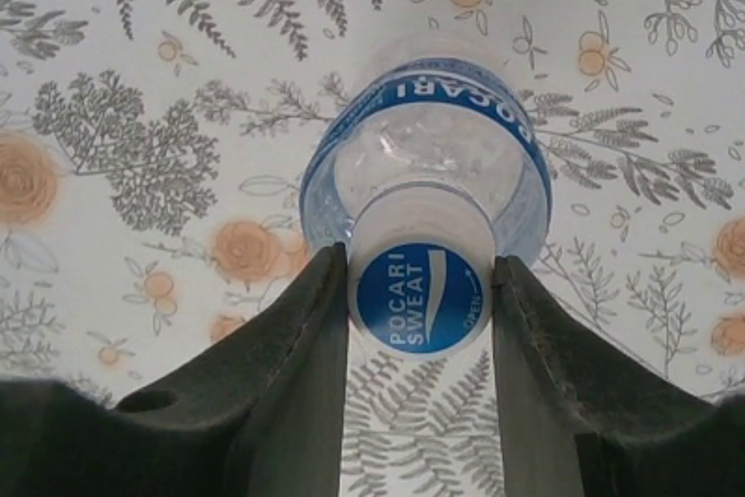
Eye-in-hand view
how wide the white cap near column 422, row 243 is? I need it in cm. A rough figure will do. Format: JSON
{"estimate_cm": 3}
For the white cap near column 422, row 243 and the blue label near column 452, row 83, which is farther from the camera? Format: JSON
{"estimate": "blue label"}
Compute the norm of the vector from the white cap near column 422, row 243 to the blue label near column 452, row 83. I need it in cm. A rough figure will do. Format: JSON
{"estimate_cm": 5}
